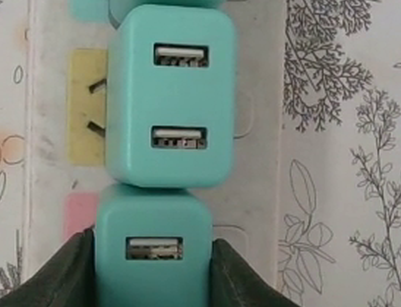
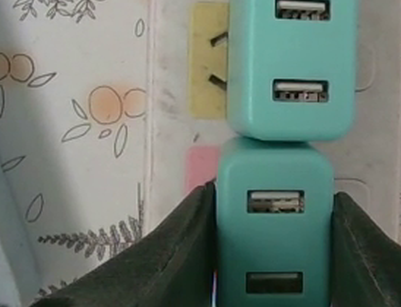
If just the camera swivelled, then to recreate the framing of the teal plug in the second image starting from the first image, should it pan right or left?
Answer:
left
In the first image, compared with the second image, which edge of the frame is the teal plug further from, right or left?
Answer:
right
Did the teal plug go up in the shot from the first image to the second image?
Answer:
yes
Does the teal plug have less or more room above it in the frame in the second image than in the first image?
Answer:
less
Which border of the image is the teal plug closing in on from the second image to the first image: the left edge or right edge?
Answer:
left edge
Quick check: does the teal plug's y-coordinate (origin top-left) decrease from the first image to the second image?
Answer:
yes
